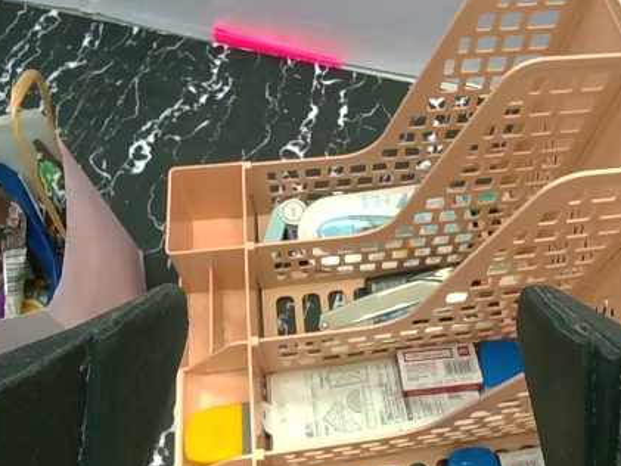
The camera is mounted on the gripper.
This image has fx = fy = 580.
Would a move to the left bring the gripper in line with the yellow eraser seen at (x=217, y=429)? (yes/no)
yes
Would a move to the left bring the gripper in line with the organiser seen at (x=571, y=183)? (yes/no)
no
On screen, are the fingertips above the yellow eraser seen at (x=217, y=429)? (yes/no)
yes
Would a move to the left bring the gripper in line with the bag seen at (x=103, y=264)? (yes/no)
yes
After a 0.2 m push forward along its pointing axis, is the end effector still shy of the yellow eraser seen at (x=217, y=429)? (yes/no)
no
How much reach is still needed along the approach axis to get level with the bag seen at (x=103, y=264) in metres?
0.153 m
